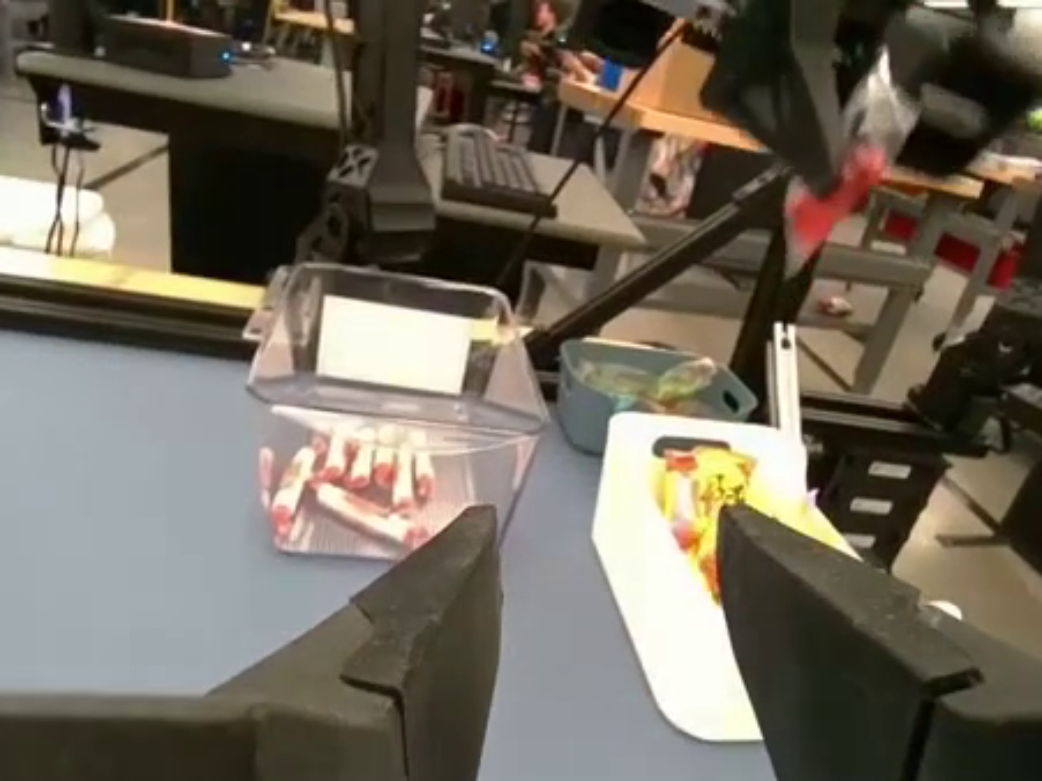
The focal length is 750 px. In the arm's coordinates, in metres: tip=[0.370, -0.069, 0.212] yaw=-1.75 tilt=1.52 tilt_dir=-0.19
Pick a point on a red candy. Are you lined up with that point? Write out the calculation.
Red candy: at (832, 204)
Going straight down, the gripper lands: below the image
Offset right in the image ≈ 0.083 m
Offset up in the image ≈ 0.177 m
Image right, in the arm's axes = (cos(yaw), sin(yaw)) = (cos(-1.75), sin(-1.75)) = (-0.178, -0.984)
Image up, in the arm's axes = (-sin(yaw), cos(yaw)) = (0.984, -0.178)
Move = offset right · image right + offset up · image up = 0.083 · (-0.178, -0.984) + 0.177 · (0.984, -0.178) = (0.159, -0.113) m
New position = tip + move = (0.370, -0.069) + (0.159, -0.113) = (0.529, -0.182) m
Length of the move = √(0.159² + (-0.113)²) = 0.195 m
Lined up (within 0.02 m)? 0.195 ≥ 0.02, so no
